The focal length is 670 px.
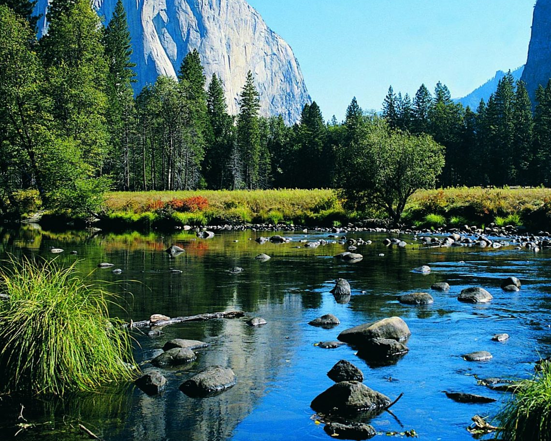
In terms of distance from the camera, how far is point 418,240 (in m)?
39.0

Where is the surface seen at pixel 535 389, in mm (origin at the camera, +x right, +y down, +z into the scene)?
(2842, 1844, 7097)

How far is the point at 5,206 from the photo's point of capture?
50.5 metres

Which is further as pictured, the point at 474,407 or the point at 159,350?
the point at 159,350

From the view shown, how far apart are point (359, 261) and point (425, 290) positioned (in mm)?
9543

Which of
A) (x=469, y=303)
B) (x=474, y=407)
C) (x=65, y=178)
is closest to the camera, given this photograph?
(x=474, y=407)

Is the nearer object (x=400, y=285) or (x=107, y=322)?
(x=107, y=322)

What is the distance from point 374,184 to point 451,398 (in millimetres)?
37036

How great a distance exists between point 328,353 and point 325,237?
94.6ft

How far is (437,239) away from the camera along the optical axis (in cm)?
3936

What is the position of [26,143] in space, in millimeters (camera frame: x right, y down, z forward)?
(-15500, -4986, 45021)

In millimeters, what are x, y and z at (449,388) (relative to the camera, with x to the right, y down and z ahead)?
(2811, 2675, 10609)

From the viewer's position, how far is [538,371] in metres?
10.1

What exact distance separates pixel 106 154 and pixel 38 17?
17.7 meters

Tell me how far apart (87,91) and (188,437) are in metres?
42.4

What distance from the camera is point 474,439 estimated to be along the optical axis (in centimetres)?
844

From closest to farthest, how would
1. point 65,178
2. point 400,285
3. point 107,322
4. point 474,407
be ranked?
point 474,407 → point 107,322 → point 400,285 → point 65,178

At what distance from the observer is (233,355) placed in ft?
42.9

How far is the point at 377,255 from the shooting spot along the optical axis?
30884mm

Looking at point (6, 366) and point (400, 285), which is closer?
point (6, 366)

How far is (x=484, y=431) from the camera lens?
866cm

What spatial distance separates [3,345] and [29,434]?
2.18 meters

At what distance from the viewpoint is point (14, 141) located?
4529 cm
